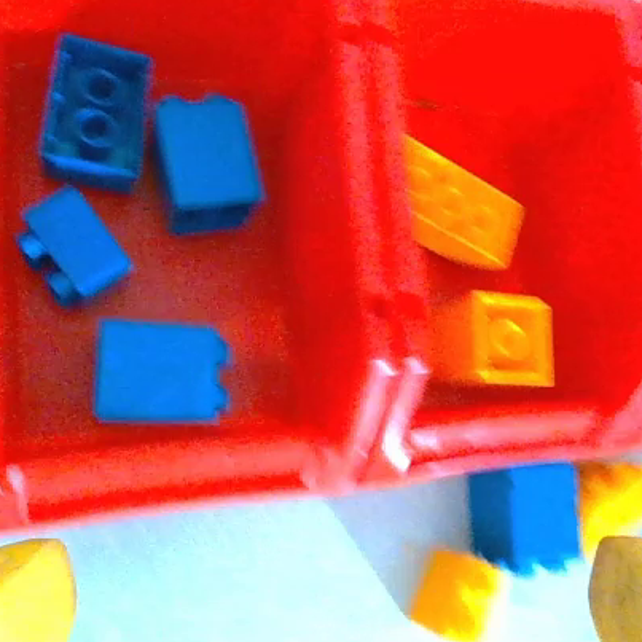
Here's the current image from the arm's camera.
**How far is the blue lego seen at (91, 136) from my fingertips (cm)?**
19.1 cm

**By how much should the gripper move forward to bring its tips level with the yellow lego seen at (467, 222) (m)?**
0.194 m

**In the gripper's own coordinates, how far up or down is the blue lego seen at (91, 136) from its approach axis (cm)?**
Up 3.9 cm

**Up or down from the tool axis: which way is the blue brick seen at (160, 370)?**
Down

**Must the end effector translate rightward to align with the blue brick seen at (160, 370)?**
No

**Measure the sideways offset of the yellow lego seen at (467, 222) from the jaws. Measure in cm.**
Right 6.0 cm

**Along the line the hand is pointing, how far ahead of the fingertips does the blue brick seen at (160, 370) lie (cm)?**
10.9 cm

